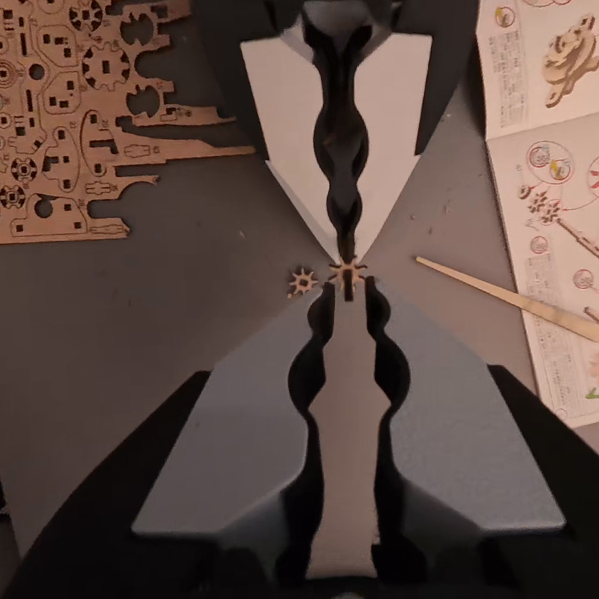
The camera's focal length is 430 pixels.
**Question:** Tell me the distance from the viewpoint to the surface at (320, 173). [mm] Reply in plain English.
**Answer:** From where the picture was taken, the surface at (320, 173) is about 175 mm away.

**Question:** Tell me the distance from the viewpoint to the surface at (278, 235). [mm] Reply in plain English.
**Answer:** From where the picture was taken, the surface at (278, 235) is about 225 mm away.

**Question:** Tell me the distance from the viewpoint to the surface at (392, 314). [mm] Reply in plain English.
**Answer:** From where the picture was taken, the surface at (392, 314) is about 111 mm away.

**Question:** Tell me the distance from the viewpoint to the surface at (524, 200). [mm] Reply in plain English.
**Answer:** From where the picture was taken, the surface at (524, 200) is about 204 mm away.

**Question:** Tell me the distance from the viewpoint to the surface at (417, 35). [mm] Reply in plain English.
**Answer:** From where the picture was taken, the surface at (417, 35) is about 140 mm away.

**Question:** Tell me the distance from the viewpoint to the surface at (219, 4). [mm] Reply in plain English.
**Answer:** From where the picture was taken, the surface at (219, 4) is about 143 mm away.

